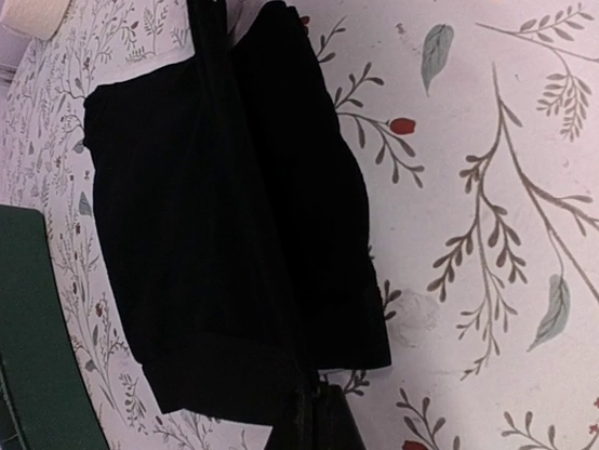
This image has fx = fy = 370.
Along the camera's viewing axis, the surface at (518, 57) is 0.110m out.
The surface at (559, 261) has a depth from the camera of 0.104m.
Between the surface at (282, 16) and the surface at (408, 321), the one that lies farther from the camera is the surface at (282, 16).
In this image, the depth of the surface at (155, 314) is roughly 0.202m.
